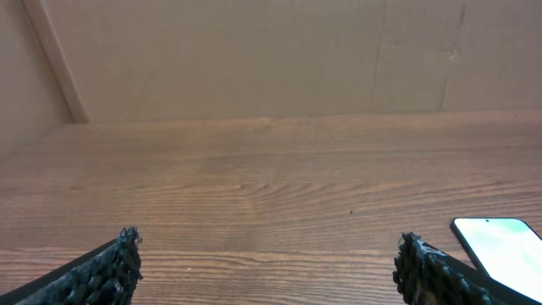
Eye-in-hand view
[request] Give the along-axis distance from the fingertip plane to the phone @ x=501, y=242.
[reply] 144mm
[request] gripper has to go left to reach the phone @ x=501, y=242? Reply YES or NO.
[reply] NO
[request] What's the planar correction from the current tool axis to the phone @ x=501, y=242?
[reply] right: 240mm, down: 136mm
